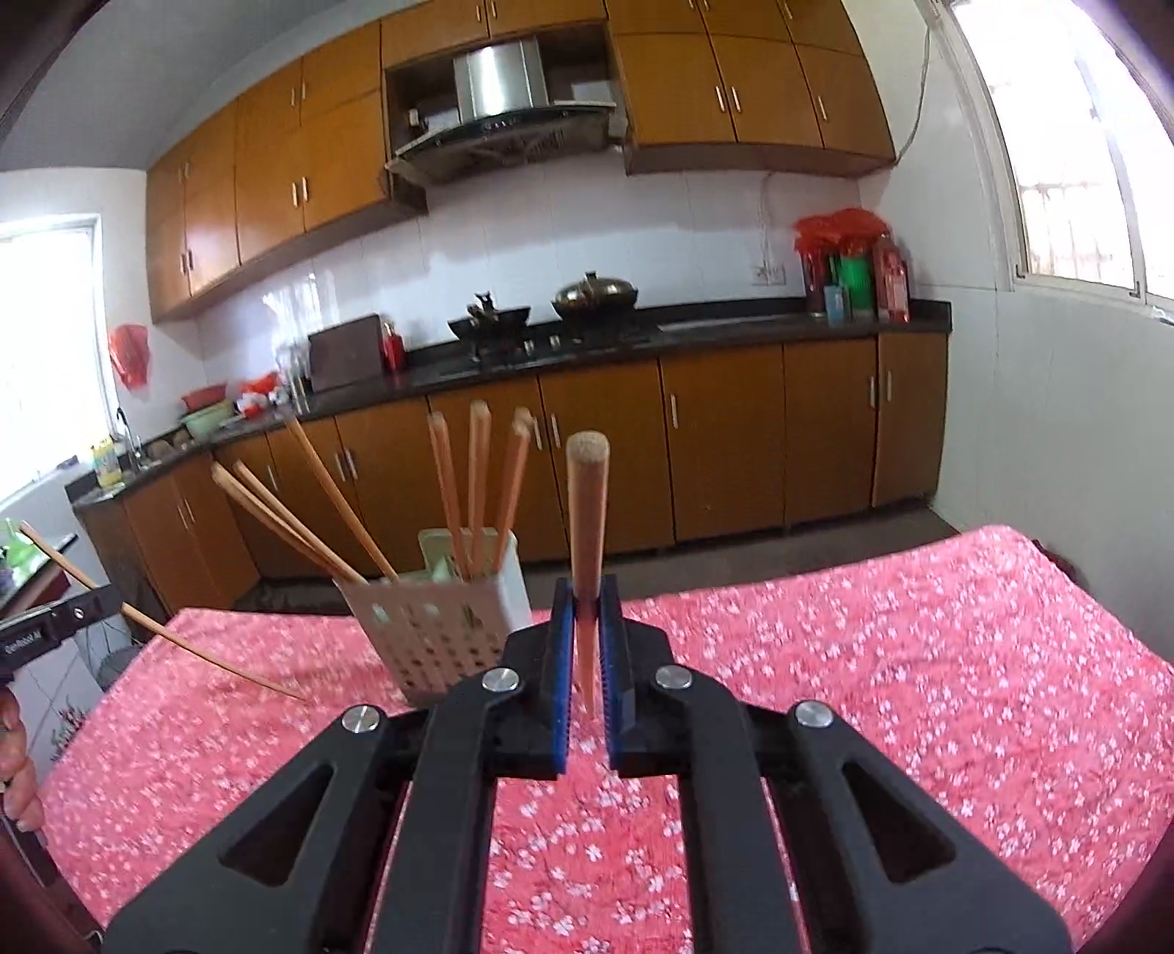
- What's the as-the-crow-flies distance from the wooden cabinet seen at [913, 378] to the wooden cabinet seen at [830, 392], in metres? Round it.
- Roughly 0.38 m.
